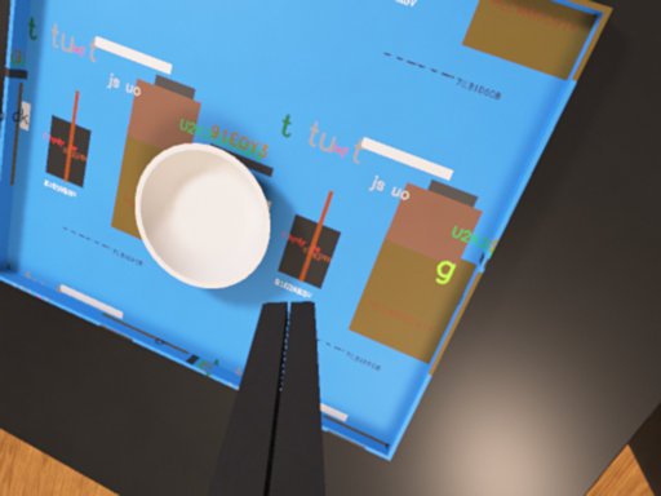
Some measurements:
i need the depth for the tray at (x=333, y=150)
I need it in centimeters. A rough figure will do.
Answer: 24 cm
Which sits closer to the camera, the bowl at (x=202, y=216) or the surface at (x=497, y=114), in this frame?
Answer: the surface at (x=497, y=114)
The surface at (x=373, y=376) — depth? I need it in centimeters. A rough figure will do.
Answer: 27 cm
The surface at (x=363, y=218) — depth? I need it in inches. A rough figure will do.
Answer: 10 in
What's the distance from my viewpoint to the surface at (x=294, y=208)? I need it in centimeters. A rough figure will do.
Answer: 25 cm
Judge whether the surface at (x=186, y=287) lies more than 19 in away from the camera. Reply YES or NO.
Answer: NO
